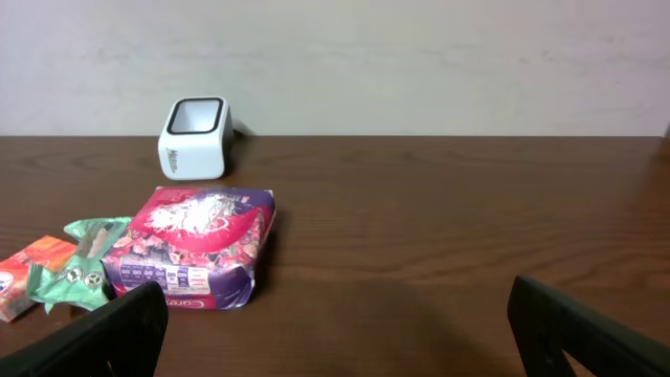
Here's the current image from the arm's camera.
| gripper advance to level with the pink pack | 6.3 inches. |
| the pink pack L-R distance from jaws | 4.7 inches left. |
